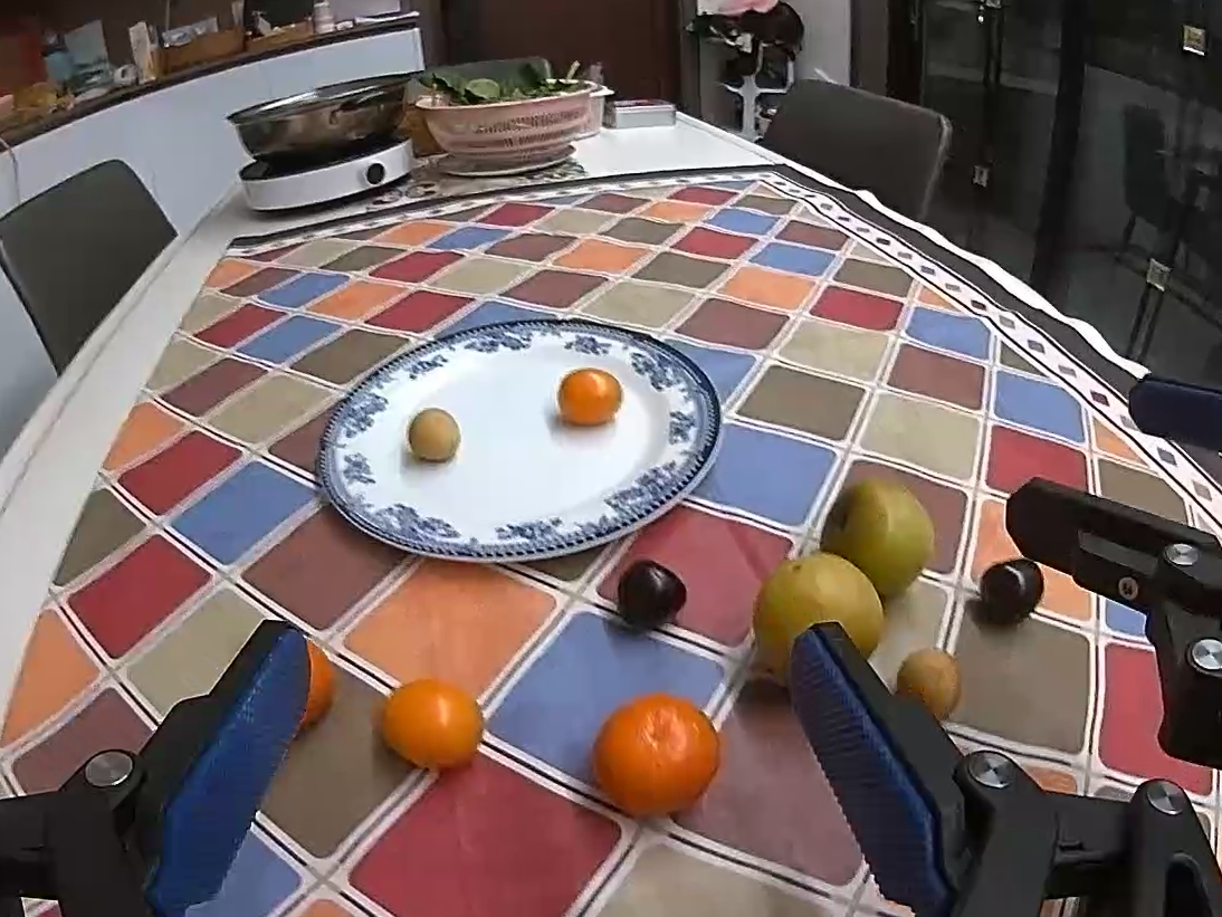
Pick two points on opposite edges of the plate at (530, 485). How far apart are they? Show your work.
Physical span ≈ 21.5 cm
Opposite edges: (317, 467), (720, 413)
Span in the image = √((720 − 317)² + (467 − 413)²) = 407 px
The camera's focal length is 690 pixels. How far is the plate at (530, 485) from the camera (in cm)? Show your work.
Depth = focal length × physical span / span in the image = 690 × 21.5 / 407 = 36.4 cm
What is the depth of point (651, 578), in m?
0.259
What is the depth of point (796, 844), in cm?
18.4
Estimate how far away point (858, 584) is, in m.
0.218
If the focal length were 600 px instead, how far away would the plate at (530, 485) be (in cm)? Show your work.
Depth = focal length × physical span / span in the image = 600 × 21.5 / 407 = 31.7 cm
